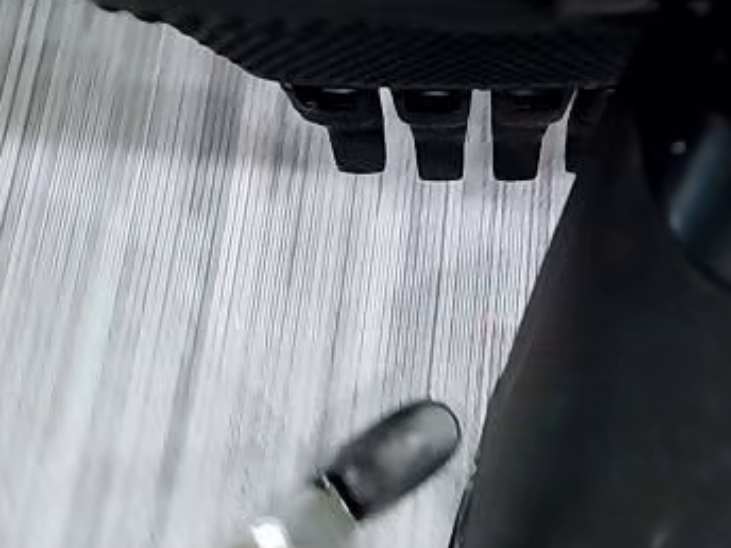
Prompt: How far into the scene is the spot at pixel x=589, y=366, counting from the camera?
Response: 0.062m

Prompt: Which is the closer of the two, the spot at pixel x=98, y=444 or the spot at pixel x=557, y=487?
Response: The spot at pixel x=557, y=487

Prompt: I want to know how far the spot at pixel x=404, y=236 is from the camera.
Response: 0.632m

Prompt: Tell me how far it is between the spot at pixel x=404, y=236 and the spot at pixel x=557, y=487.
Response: 0.565m

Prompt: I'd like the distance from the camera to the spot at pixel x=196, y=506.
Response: 0.606m

